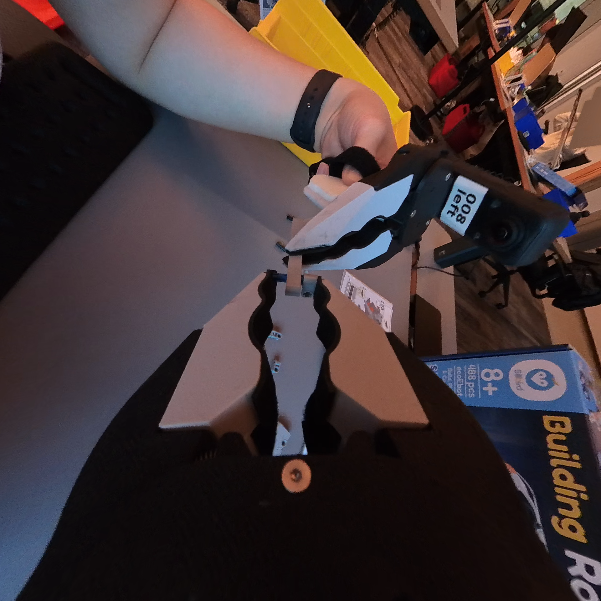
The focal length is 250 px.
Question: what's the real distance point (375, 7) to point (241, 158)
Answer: 139.0 centimeters.

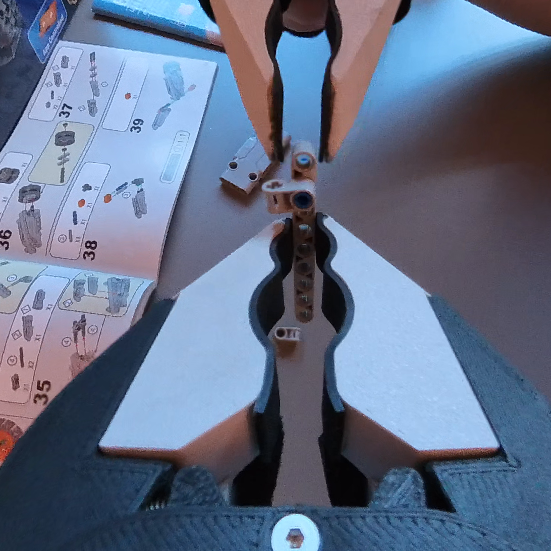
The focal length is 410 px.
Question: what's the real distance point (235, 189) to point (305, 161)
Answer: 16.2 centimeters.

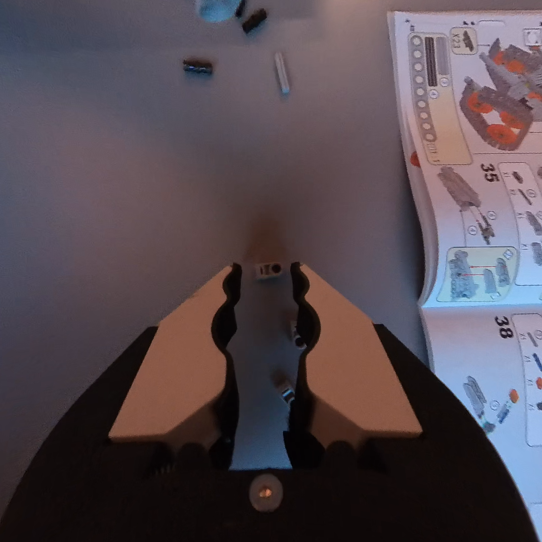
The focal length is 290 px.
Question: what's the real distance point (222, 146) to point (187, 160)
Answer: 2.2 centimeters.

